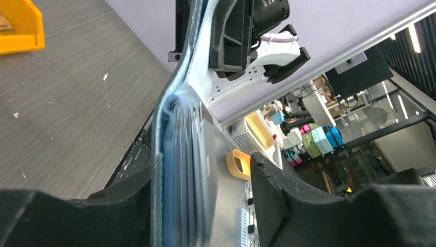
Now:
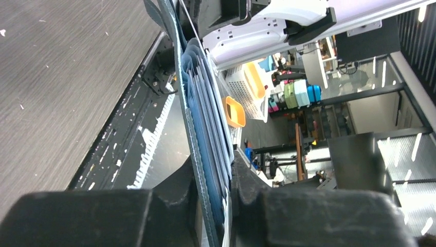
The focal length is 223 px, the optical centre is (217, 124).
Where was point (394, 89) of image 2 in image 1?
[419, 119]
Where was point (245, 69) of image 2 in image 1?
[248, 121]
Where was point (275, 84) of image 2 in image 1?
[285, 133]
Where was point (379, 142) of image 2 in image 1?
[426, 178]
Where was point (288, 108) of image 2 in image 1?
[312, 158]
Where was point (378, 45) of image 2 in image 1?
[371, 76]
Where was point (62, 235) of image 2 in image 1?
on the gripper
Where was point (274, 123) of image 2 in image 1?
[302, 176]
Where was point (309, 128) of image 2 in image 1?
[341, 176]
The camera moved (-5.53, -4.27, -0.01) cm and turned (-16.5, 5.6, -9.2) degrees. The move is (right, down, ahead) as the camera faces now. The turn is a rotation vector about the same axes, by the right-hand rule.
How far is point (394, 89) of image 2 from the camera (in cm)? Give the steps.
Match in image 1: (419, 119)
Lens distortion: small
Without the rotation = (419, 119) rotated by (16.5, -5.6, 9.2) degrees = (390, 86)
Disparity in x = 390 − 394 = -4 px, too small to triangulate
Depth ≈ 471.6 cm
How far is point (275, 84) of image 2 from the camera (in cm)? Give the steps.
Match in image 1: (285, 133)
Lens distortion: small
Without the rotation = (285, 133) rotated by (16.5, -5.6, 9.2) degrees = (266, 78)
Disparity in x = 266 − 275 = -9 px, too small to triangulate
Depth ≈ 157.8 cm
